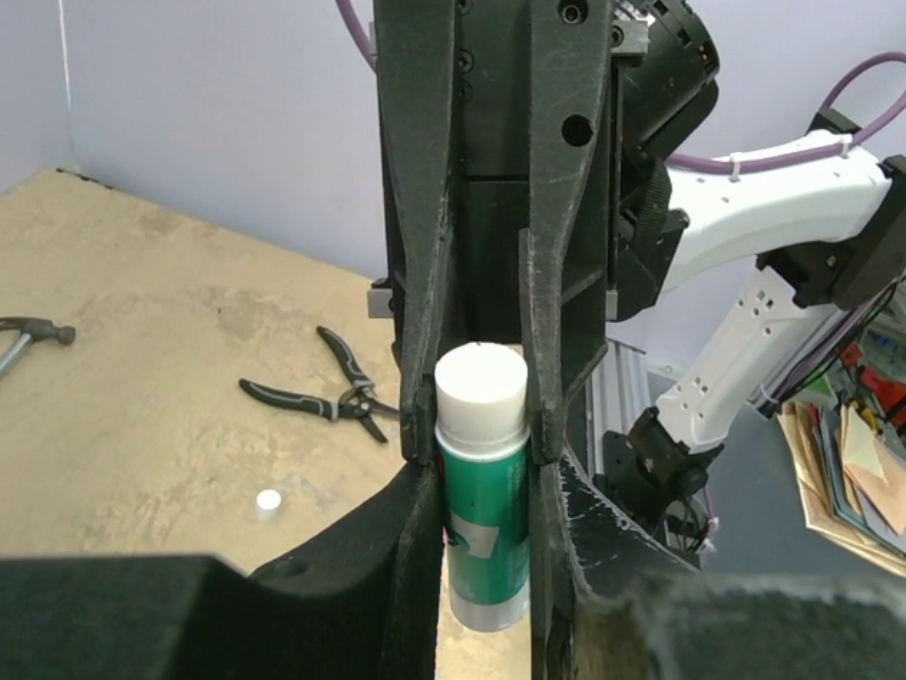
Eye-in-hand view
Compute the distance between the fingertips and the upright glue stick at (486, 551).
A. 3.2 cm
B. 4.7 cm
A
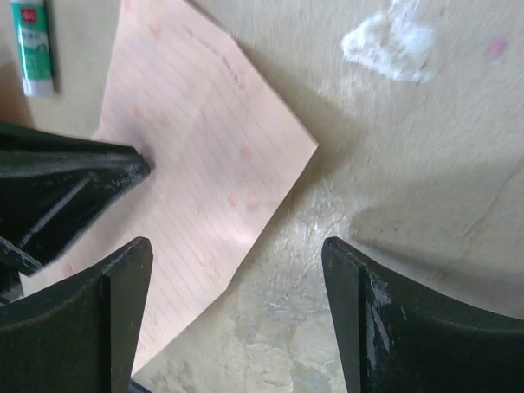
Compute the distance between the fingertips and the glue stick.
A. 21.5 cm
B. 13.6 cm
A
